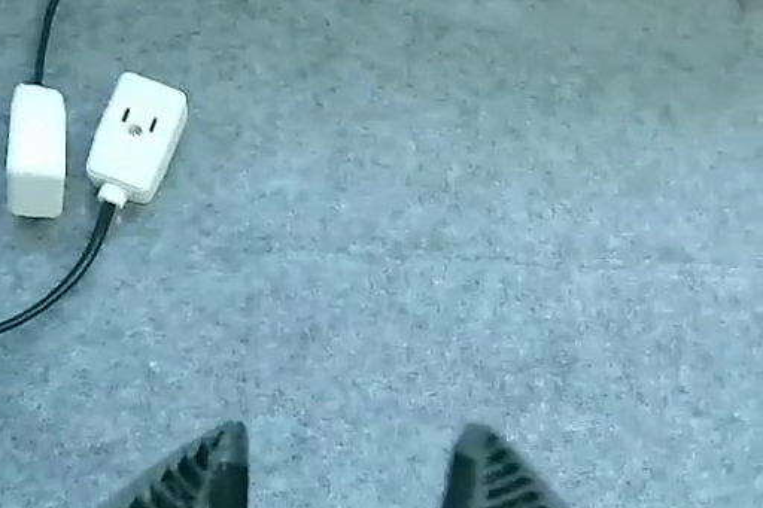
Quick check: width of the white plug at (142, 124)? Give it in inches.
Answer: Approx. 1.2in.
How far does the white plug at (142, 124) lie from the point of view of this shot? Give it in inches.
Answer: Approx. 11.0in.
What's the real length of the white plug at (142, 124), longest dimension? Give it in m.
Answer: Approx. 0.054m.
